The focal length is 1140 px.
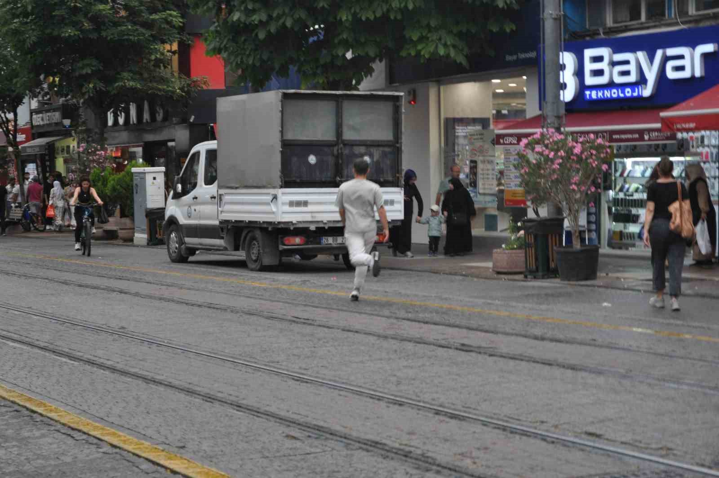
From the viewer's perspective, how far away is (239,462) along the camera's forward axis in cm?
600

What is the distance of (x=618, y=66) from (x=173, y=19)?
63.4 feet

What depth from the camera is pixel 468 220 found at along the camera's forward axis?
2227 cm

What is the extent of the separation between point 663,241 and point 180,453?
775cm

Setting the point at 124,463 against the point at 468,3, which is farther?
the point at 468,3

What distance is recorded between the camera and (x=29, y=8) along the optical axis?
111 feet

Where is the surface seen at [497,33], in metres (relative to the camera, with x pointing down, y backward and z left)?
(-4.24, -23.58, -2.86)

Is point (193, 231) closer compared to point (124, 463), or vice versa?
point (124, 463)

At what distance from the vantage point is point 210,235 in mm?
20875

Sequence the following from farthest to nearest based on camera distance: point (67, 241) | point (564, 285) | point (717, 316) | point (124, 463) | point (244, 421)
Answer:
point (67, 241), point (564, 285), point (717, 316), point (244, 421), point (124, 463)

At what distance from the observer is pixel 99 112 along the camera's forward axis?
3756 cm

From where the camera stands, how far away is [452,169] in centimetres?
2256

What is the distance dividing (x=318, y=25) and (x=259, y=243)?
5522 mm

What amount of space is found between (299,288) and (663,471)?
1072 cm

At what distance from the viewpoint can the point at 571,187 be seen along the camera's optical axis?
16609 millimetres

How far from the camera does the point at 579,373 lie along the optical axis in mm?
8633

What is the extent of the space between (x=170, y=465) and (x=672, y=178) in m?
8.43

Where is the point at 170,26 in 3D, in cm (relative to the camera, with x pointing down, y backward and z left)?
(-704, -3778, 625)

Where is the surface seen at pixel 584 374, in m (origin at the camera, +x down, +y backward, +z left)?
(1.02, -8.59, -1.70)

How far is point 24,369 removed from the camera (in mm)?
9289

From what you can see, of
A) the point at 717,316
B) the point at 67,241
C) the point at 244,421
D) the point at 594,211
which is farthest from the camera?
the point at 67,241

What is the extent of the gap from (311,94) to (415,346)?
371 inches
